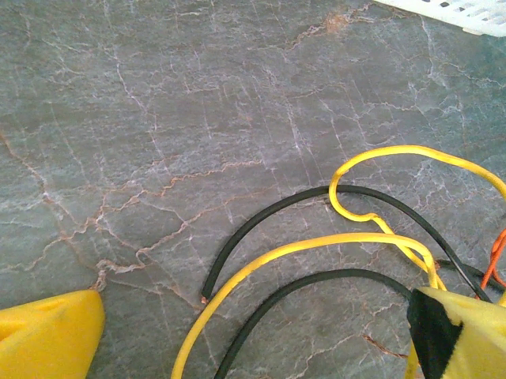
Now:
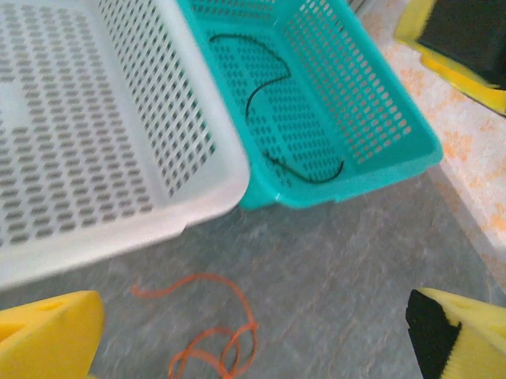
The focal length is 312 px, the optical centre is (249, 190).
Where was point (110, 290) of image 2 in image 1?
[429, 100]
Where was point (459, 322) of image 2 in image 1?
on the gripper
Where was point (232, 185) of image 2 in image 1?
out of view
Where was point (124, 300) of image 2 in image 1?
[443, 121]
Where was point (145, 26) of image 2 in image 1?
out of view
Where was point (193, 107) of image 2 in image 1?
out of view
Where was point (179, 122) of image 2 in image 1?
out of view
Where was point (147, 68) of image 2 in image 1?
out of view
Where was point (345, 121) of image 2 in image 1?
out of view
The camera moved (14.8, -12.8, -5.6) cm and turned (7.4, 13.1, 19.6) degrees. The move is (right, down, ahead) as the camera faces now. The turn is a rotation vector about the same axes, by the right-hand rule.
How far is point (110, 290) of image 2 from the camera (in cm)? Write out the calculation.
In image 1: (429, 100)
Lens distortion: small
Without the rotation = (429, 100) rotated by (-7.4, -13.1, -19.6) degrees = (312, 110)
Shift in x = 312 − 110 = 202 px
Pixels from centre = 312 − 249 = 63 px
Depth = (focal length × move right − pixels from centre × move ahead) / shift = (312 × 14.8 − 63 × (-5.6)) / 202 = (4617.6 − (-352.8)) / 202 = 4970.4 / 202 = 24.6 cm
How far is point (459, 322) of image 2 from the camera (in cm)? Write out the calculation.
In image 1: it moves with the camera, so can't triangulate
Depth ≈ 7.1 cm
